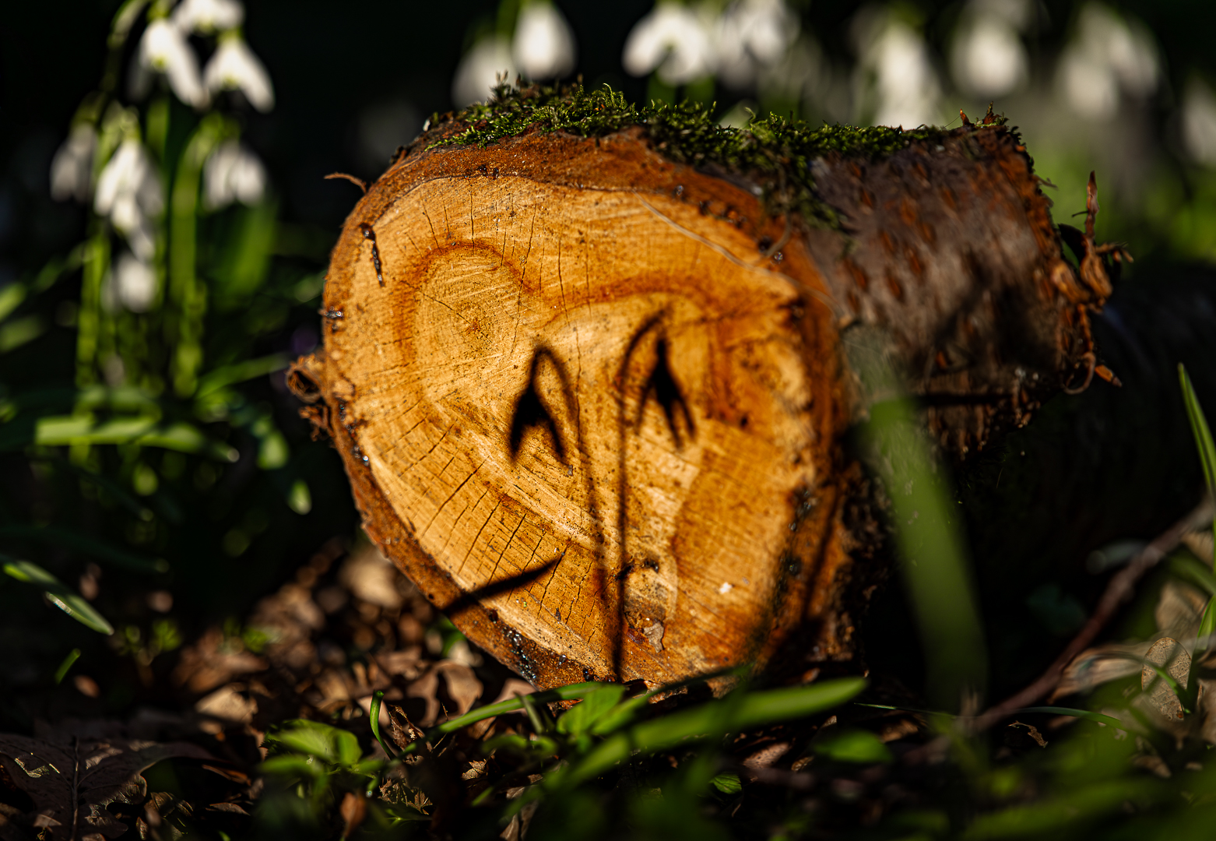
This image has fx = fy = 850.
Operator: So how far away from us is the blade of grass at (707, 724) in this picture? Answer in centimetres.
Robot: 19.0 centimetres
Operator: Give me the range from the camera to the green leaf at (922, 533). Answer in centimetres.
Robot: 21.8 centimetres
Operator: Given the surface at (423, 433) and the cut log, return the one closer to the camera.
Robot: The cut log
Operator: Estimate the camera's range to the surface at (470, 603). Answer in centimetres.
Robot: 28.4 centimetres
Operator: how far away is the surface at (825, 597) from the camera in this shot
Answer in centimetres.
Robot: 22.0 centimetres
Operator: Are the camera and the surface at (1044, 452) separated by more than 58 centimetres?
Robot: No
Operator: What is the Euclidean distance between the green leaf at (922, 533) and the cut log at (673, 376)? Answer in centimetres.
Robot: 7.5 centimetres
